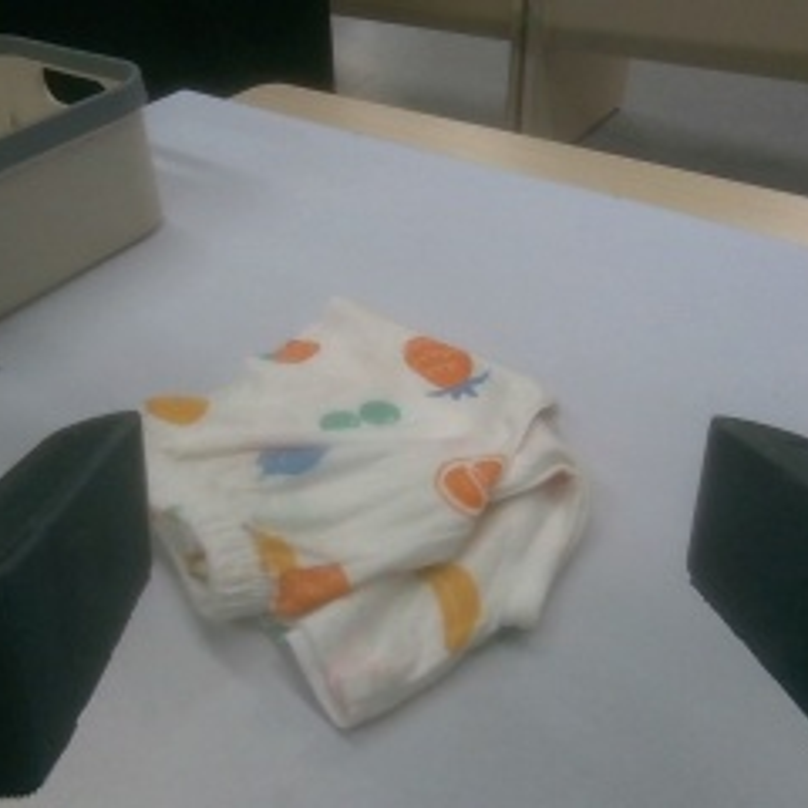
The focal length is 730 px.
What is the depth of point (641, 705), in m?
0.21
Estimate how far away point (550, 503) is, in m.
0.25
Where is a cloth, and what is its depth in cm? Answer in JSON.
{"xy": [372, 496], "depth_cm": 24.5}
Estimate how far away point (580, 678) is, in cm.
21.5
